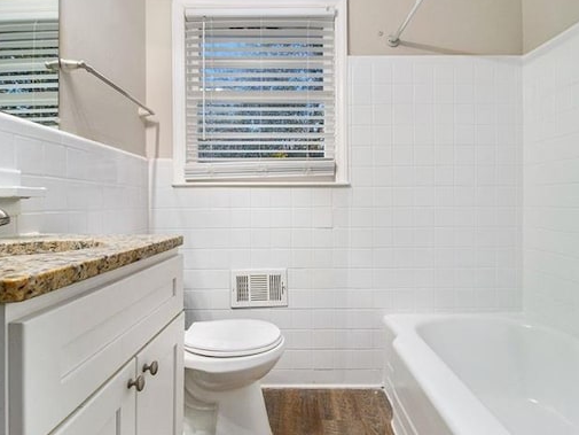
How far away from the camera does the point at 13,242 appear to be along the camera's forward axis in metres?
0.88

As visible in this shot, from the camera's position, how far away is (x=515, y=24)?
200 cm

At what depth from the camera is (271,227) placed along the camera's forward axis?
197cm

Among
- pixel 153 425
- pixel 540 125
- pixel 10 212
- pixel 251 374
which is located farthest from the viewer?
pixel 540 125

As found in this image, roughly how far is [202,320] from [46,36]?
4.69 feet

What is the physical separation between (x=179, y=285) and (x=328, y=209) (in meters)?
1.08

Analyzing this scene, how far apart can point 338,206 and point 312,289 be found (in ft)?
1.57

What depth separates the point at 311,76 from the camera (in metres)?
2.01

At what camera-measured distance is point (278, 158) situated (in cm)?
201

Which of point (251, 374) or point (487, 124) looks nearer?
point (251, 374)

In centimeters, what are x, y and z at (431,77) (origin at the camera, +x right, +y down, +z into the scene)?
(77, -76, 197)

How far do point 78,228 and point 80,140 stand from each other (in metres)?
0.33

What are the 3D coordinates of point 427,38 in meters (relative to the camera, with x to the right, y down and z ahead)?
(0.75, -0.98, 1.99)

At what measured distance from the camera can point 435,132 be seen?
1.97 metres

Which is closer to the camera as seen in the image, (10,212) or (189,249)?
(10,212)

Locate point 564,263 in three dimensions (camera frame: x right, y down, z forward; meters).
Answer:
(1.27, 0.21, 1.68)

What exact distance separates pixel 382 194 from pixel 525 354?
1034 millimetres

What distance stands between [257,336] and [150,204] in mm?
954

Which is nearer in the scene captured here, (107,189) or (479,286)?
(107,189)

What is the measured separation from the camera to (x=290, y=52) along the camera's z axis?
6.57 ft

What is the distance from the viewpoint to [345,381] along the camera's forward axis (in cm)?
197

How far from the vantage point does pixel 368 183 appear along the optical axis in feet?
6.46

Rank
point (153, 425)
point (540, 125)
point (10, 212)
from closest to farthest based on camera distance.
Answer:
1. point (153, 425)
2. point (10, 212)
3. point (540, 125)
